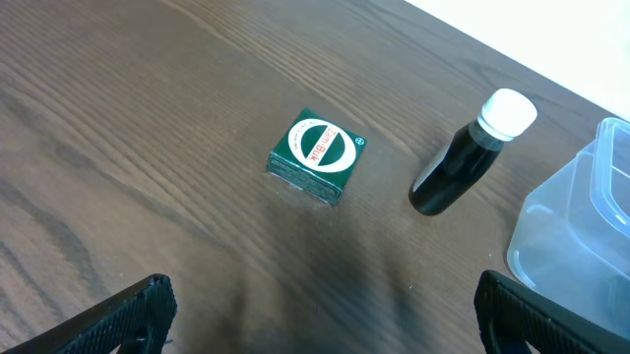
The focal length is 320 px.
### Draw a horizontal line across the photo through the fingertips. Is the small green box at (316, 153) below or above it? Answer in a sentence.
In the photo, the small green box at (316, 153) is above the fingertips.

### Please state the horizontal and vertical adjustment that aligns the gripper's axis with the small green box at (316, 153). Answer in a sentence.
Aligning the claw with the small green box at (316, 153) in the gripper's own frame takes 0.001 m to the left and 0.021 m down.

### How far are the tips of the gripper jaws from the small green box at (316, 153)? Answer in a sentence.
The gap between the jaw tips and the small green box is about 0.164 m.

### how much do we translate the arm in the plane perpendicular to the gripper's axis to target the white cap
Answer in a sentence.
In its own frame, the gripper should go toward the white cap by 0.122 m to the right and 0.020 m up.

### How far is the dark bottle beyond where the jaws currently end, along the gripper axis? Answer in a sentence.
The axial distance from the jaws to the dark bottle is 0.142 m.

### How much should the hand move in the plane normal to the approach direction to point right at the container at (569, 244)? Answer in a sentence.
In the tool frame, pointing the fingers straight at the container at (569, 244) calls for a shift of 0.174 m to the right and 0.065 m down.

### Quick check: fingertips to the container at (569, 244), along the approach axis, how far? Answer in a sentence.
Moving straight along its axis, the tool tip reaches the level of the container at (569, 244) after 0.105 m.

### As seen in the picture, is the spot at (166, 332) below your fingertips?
Yes.

